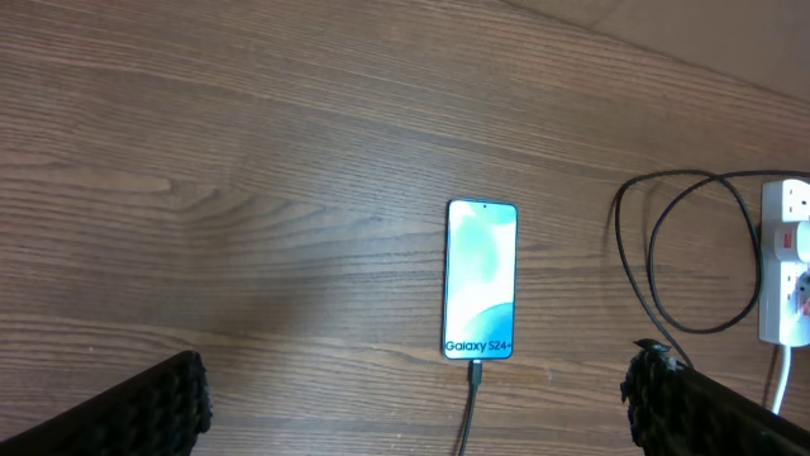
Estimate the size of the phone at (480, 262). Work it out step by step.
Physical size ≈ 15.6 cm
Edge pixels: (477, 358), (483, 201)
Apparent size = sqrt((483 - 477)^2 + (358 - 201)^2) = 157 px
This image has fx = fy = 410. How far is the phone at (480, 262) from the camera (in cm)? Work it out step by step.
Distance = focal length * physical size / apparent size = 410 * 15.6 / 157 = 40.7 cm
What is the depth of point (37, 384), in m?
0.318
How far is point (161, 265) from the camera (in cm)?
34.5
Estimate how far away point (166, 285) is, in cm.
34.5
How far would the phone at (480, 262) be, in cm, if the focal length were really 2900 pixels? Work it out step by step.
Distance = focal length * physical size / apparent size = 2900 * 15.6 / 157 = 288.2 cm
